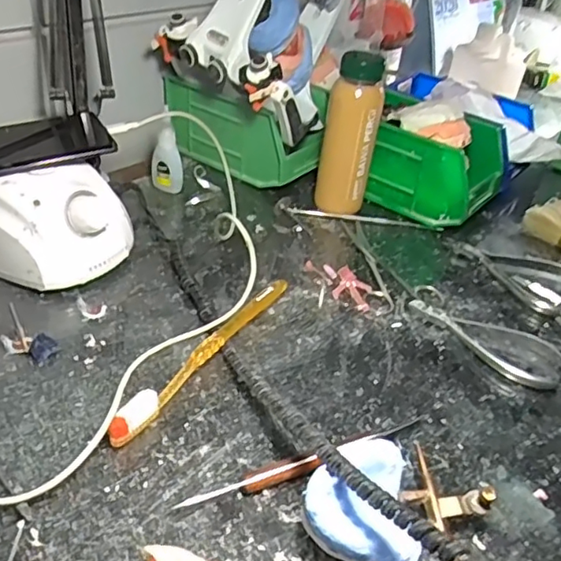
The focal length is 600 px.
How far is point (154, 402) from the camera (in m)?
0.42
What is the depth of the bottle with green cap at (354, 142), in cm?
58.0
